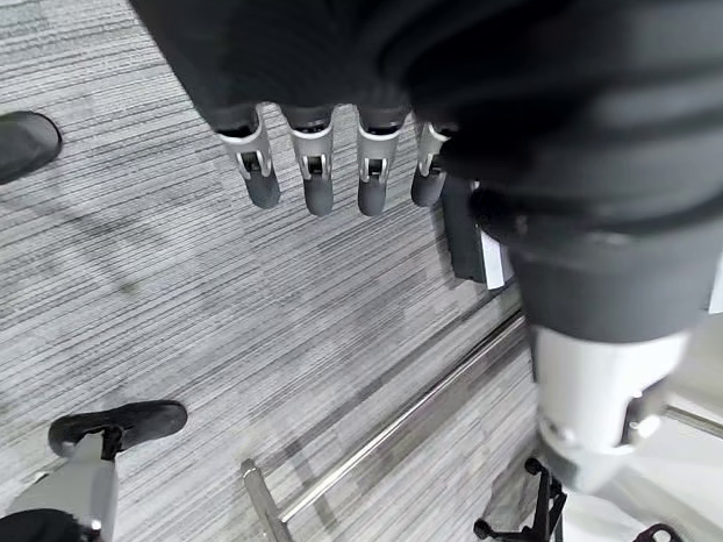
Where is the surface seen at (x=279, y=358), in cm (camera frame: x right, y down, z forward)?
(-15.5, 16.8, 68.7)

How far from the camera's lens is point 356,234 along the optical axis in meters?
0.72

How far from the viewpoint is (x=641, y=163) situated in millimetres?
40

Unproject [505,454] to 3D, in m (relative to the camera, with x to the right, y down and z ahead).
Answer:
(0.495, 0.632, 1.213)

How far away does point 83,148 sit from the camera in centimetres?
48.8

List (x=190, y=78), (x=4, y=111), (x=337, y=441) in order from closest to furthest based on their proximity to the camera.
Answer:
(x=190, y=78), (x=4, y=111), (x=337, y=441)

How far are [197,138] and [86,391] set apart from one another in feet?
1.32

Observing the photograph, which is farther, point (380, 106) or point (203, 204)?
point (203, 204)

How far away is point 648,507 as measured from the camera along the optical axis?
108.3cm

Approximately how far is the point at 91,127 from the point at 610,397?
2.013ft

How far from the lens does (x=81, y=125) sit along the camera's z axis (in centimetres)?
48.3

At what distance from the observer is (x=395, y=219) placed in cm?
76.9

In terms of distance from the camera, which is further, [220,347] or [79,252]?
[220,347]

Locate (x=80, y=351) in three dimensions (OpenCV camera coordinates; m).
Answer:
(-0.399, 0.116, 0.523)

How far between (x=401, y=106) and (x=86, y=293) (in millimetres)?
591

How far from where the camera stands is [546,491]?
1166 mm

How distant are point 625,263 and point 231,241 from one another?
2.006ft

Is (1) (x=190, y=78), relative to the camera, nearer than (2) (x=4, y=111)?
Yes

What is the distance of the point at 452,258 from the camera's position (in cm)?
87.7

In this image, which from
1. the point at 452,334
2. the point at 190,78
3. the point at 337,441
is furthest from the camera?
the point at 452,334

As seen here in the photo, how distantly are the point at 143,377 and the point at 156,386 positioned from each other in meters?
0.03

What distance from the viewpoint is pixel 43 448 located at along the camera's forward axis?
1.698 ft

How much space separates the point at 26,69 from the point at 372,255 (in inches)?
22.01
